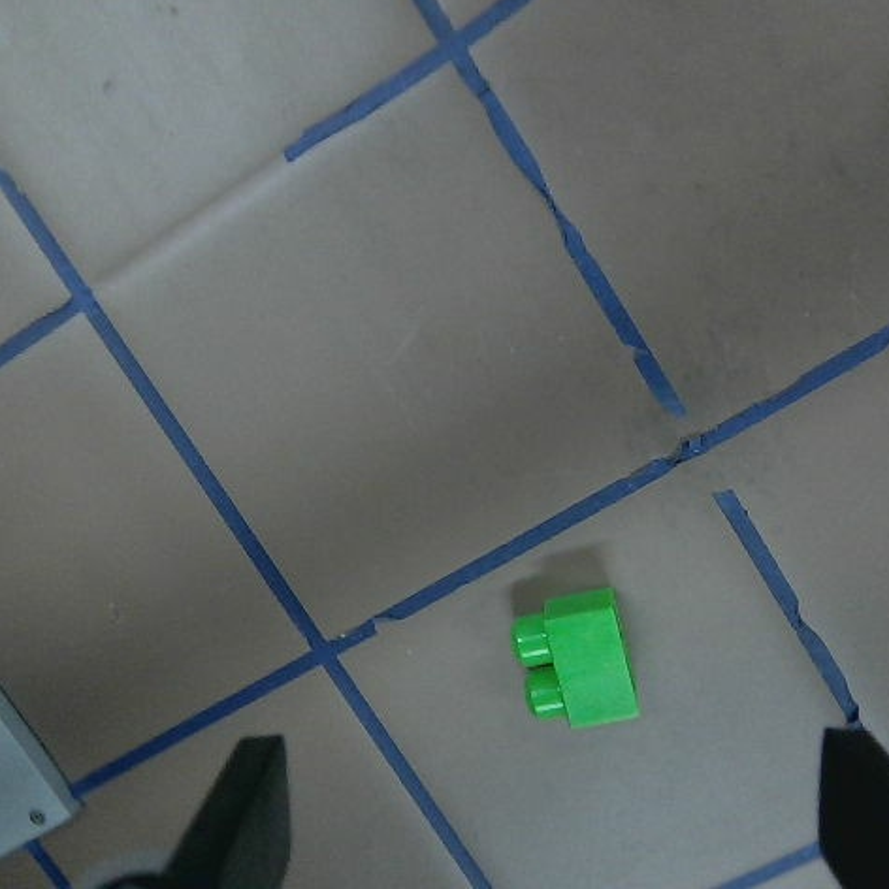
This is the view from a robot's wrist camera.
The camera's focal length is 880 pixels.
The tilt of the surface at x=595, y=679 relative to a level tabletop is 3 deg.
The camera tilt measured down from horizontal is 76 deg.
